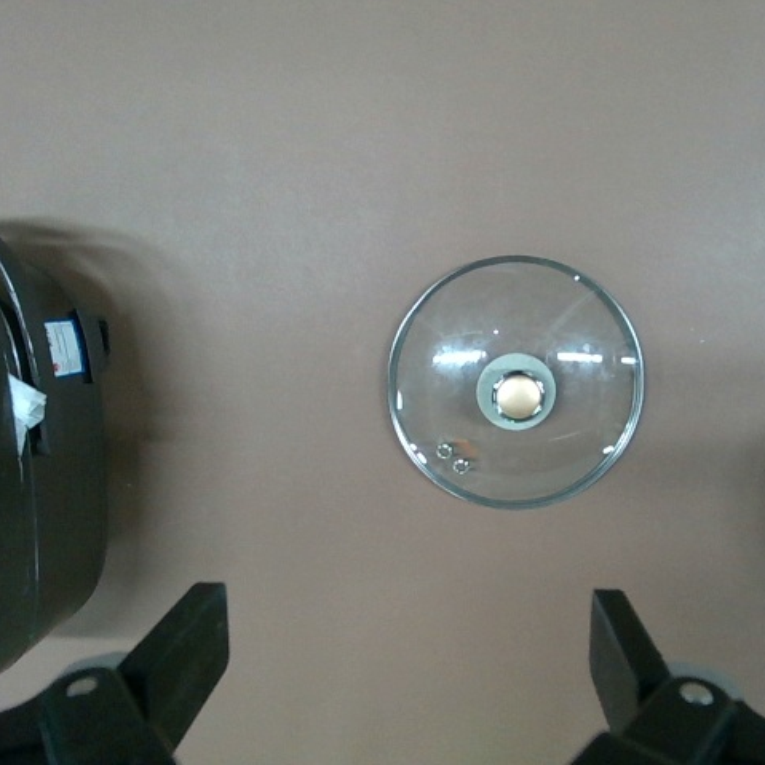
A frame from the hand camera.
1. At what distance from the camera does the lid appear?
The camera is 521 mm from the lid.
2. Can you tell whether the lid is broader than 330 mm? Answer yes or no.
no
